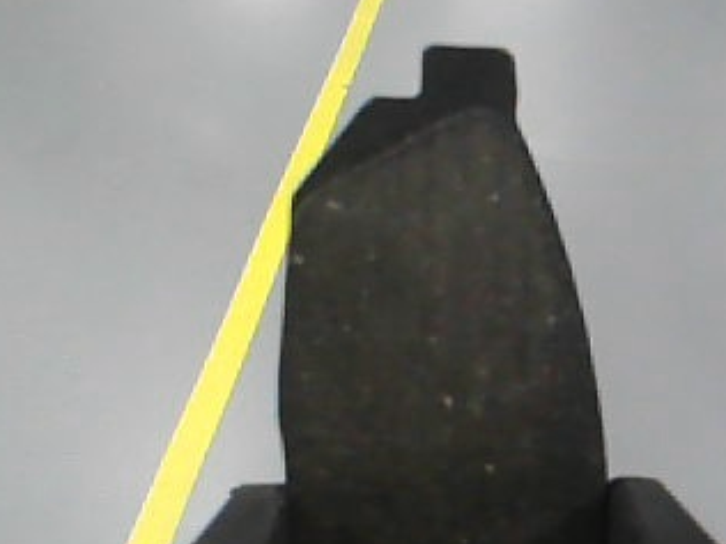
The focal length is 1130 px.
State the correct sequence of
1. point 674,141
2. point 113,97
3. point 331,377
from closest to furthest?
point 331,377, point 674,141, point 113,97

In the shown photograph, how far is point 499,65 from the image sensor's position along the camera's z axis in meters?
0.185

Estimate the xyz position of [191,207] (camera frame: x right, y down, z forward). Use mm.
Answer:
(-300, -113, 2023)

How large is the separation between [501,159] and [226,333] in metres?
1.561

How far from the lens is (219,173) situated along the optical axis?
211.1cm

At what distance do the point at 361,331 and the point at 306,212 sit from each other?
2.1cm

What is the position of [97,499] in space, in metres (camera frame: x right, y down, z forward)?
(-0.336, 0.291, 1.472)

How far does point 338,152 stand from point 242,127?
6.872 feet

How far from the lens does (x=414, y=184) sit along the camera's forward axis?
18.7 centimetres

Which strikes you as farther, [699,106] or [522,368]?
[699,106]

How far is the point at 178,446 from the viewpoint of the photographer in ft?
5.045

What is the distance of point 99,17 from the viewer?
271.7 centimetres

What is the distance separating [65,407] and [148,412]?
0.118m

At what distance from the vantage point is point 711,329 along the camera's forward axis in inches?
66.26

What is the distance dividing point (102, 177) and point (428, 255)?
78.81 inches

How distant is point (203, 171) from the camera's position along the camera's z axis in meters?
2.122

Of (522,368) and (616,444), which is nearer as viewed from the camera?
(522,368)

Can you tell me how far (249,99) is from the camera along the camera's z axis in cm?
233.8

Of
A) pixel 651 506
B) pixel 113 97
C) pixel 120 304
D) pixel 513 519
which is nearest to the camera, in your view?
pixel 651 506

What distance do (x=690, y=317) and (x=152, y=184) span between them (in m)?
0.985

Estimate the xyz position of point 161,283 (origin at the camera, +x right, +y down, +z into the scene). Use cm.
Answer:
(-32.0, 1.9, 184.0)

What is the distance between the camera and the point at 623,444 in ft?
4.921

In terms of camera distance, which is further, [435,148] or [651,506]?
[435,148]
